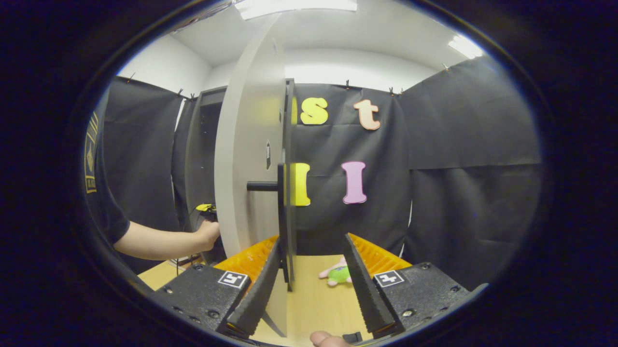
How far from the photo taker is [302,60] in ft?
3.180

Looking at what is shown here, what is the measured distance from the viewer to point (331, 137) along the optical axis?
3.231 ft

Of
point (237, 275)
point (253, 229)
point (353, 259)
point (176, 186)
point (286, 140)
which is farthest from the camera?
point (176, 186)

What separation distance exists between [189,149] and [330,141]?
0.809 m

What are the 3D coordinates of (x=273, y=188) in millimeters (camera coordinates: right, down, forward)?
(-33, 12, 140)

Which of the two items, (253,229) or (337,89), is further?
(337,89)

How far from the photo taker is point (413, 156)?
35.03 inches

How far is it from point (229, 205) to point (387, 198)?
3.419 feet

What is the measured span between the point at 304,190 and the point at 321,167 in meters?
0.193

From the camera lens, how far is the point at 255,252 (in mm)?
106

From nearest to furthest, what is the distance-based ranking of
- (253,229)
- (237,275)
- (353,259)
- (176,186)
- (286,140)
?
(237,275) < (353,259) < (253,229) < (286,140) < (176,186)

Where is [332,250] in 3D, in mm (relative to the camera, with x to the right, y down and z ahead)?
(158, 581, 966)

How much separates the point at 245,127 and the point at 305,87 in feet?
3.483

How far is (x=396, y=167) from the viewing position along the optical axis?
948mm

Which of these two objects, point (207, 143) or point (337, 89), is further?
point (337, 89)

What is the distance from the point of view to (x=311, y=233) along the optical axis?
954mm

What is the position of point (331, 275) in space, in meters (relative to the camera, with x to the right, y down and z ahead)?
(0.083, 0.437, 0.489)

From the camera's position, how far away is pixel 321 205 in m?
0.964

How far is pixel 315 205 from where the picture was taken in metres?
0.963

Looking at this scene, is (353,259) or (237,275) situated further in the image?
(353,259)

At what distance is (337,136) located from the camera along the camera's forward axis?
0.976 metres

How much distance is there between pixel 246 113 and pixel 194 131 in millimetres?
454

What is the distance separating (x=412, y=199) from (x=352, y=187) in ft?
1.540
